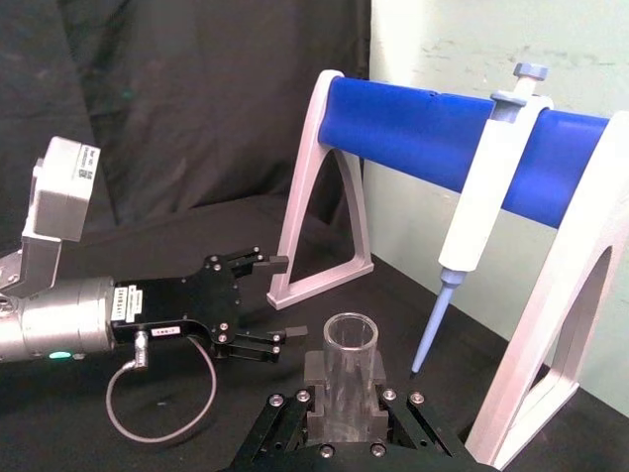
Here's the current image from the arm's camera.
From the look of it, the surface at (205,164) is 73 centimetres from the camera.
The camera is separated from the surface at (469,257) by 27 centimetres.
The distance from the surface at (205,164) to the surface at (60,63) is 26 centimetres.
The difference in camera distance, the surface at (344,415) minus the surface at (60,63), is -41 centimetres.
